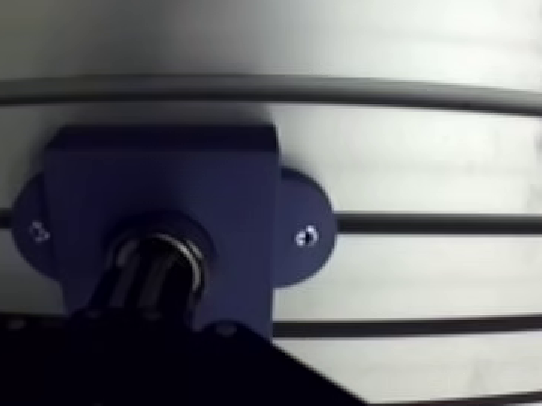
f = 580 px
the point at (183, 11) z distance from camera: 18 cm
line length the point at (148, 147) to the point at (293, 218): 6 cm
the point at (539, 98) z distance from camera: 20 cm
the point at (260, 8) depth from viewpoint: 18 cm
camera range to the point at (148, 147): 18 cm
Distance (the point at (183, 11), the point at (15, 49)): 6 cm
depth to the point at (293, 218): 20 cm
